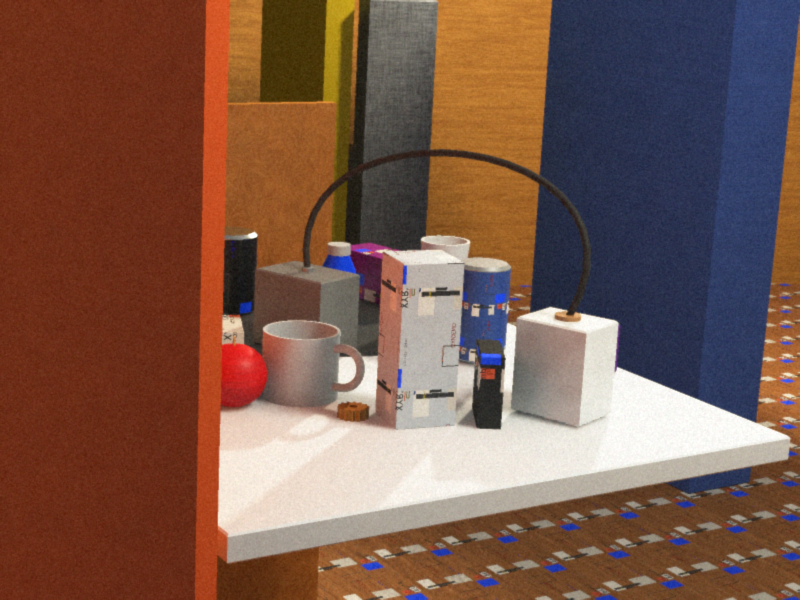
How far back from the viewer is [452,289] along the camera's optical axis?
1.597 m

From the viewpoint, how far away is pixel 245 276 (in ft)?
6.673

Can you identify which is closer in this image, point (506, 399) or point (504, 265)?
point (506, 399)

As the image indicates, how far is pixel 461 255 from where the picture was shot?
2.037 m

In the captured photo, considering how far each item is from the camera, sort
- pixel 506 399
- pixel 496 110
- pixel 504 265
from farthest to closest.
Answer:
pixel 496 110
pixel 504 265
pixel 506 399

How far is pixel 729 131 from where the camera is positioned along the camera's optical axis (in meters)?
3.159

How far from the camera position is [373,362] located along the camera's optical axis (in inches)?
73.39

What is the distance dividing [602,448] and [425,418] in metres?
0.188

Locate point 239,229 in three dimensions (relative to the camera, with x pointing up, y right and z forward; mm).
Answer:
(95, -216, 2061)

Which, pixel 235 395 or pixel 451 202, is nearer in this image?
pixel 235 395

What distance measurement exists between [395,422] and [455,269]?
0.174 meters

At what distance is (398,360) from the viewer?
62.86 inches

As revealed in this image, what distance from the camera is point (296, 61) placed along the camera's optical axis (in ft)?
11.297

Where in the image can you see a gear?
(353, 411)

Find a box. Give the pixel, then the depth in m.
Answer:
(419, 338), 1.597 m

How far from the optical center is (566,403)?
164.9cm

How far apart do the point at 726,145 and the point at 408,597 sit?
3.796 ft

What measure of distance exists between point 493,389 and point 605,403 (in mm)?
143

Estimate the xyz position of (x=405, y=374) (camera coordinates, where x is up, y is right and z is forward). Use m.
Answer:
(-0.078, 0.006, 1.601)
